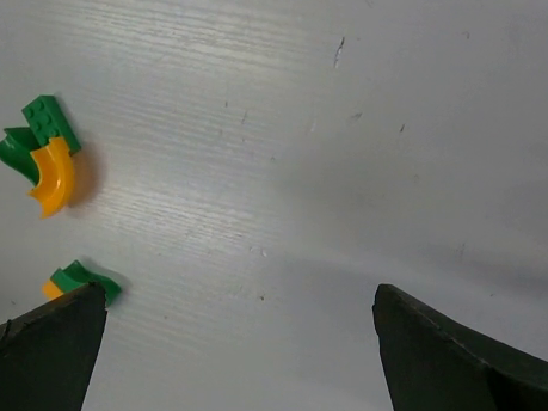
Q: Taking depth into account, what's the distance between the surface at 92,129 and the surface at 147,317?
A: 10.5 centimeters
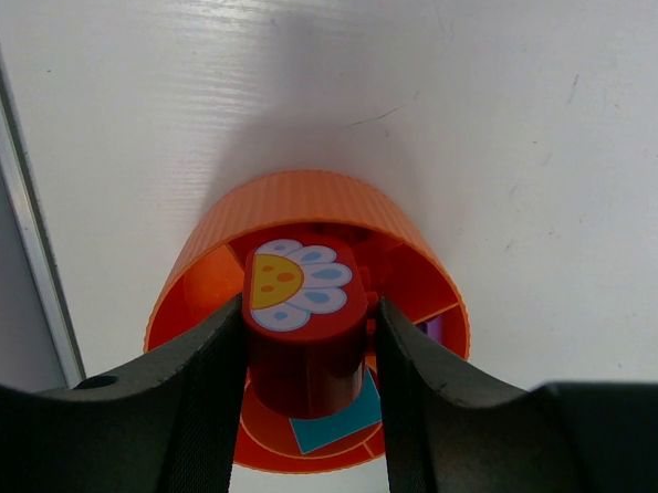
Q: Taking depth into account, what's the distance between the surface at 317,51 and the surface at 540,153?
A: 14.5 centimeters
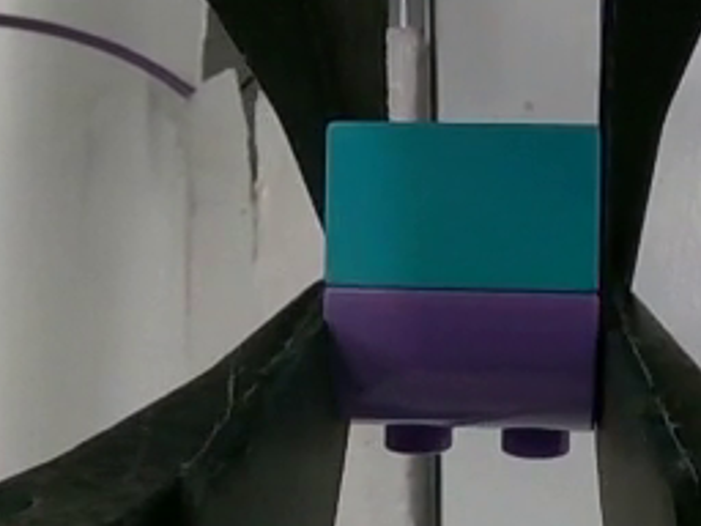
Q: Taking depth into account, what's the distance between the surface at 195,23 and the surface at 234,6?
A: 48.9 centimeters
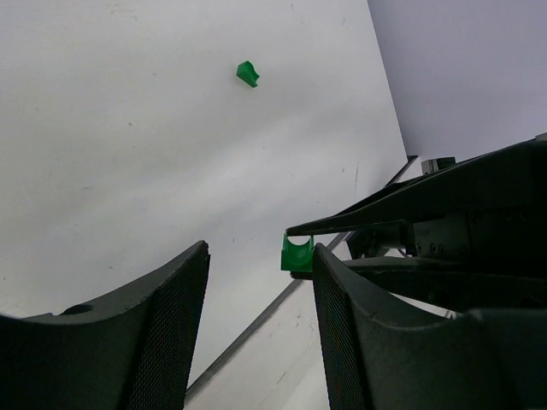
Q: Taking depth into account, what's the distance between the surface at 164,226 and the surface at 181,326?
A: 26.2 centimeters
